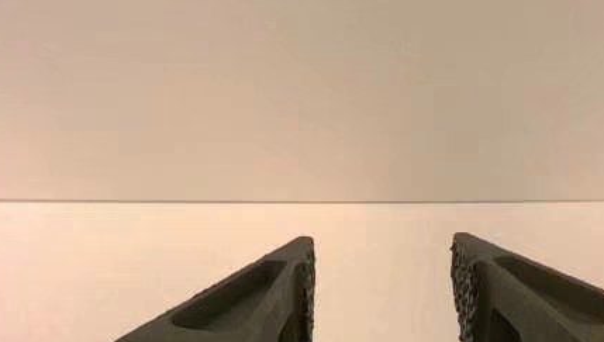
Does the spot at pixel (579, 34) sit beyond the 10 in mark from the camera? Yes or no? yes
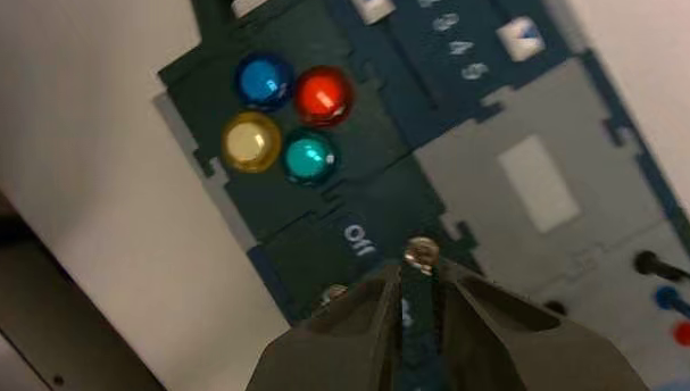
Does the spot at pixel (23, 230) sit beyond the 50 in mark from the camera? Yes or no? no
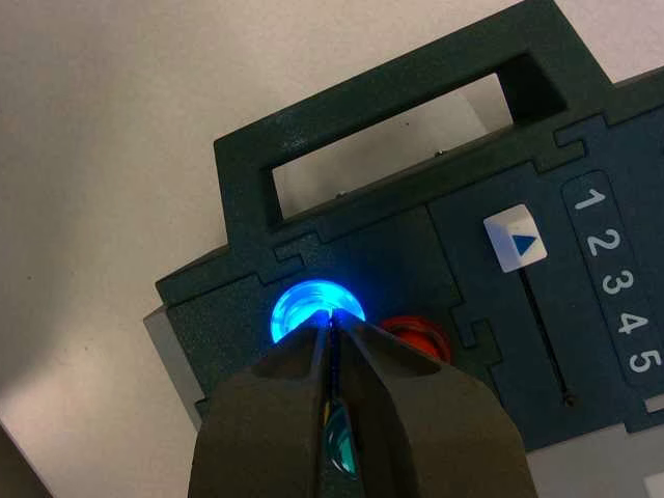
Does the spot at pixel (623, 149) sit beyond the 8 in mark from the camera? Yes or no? no
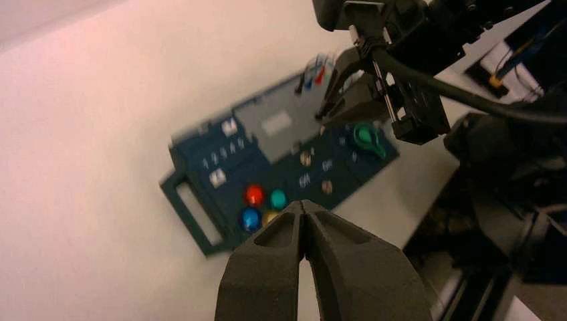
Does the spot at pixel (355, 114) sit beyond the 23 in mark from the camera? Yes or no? no
